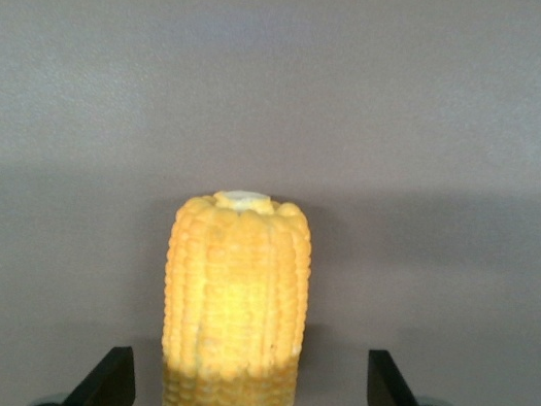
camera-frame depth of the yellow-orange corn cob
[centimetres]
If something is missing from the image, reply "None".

Looks like 12.2 centimetres.

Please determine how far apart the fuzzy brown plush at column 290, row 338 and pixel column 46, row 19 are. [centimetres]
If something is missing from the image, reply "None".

None

